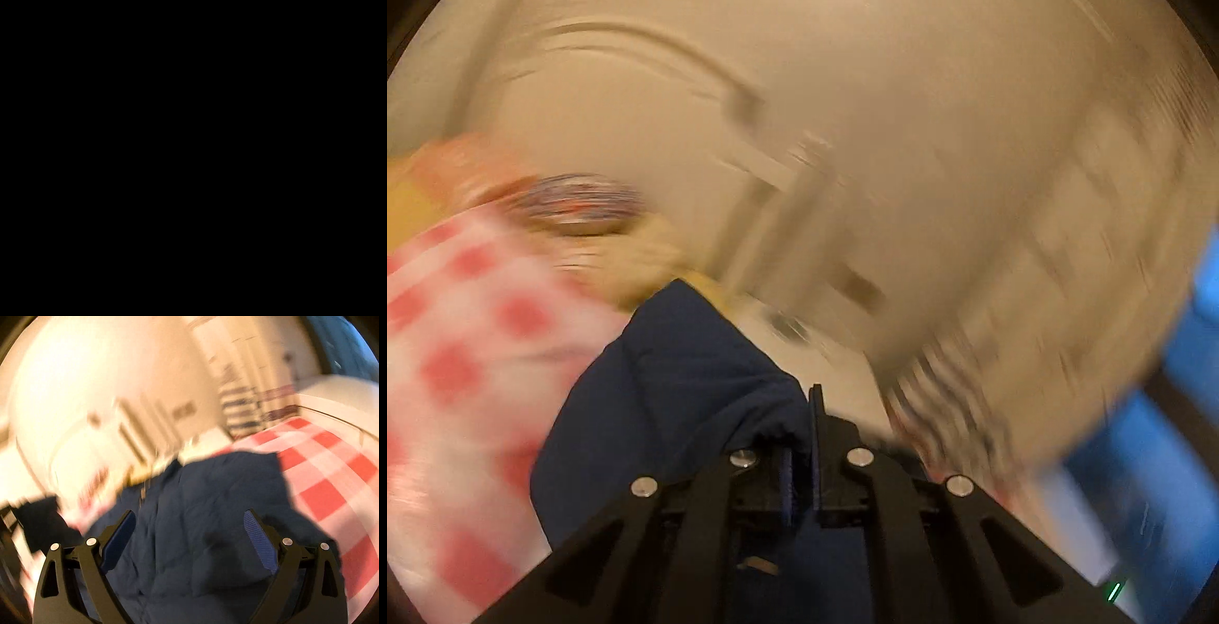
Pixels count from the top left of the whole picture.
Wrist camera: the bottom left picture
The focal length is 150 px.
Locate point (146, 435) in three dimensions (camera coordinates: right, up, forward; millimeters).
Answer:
(-357, 314, 1142)

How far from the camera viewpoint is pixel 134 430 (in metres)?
1.067

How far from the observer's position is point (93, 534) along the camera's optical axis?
309 mm

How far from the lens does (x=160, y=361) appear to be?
847 millimetres

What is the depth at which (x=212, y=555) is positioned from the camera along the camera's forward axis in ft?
0.485

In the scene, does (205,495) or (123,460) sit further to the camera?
(123,460)

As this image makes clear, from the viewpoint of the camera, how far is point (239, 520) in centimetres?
16.8

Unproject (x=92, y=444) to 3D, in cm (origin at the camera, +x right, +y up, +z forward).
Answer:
(-89.8, 26.4, 111.2)

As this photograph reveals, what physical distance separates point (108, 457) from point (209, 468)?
1195 mm

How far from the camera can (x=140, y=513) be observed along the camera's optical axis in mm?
293

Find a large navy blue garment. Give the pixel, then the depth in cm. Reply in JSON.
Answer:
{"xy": [201, 517], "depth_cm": 20.5}

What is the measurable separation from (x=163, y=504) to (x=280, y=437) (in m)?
0.311

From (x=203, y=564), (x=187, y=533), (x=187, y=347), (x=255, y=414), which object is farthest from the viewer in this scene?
(x=187, y=347)

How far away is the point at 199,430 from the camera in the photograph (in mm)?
1133

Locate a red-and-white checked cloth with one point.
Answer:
(332, 470)

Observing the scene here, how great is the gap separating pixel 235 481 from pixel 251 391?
1.590ft

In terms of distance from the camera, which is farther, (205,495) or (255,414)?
(255,414)

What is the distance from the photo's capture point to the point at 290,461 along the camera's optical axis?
0.754ft

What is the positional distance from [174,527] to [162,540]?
28mm
